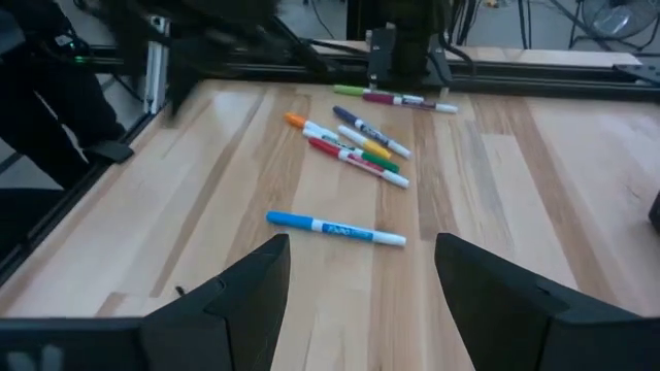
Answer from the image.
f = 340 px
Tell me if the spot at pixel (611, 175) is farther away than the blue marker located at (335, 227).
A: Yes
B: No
A: Yes
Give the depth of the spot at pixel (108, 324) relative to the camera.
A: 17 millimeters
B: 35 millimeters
B: 35 millimeters
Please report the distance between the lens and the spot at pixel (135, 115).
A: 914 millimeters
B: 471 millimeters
B: 471 millimeters
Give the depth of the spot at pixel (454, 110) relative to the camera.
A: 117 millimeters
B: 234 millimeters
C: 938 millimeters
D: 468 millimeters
D: 468 millimeters
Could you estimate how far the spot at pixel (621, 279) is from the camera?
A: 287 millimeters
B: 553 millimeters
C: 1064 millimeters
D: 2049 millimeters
A: 287 millimeters
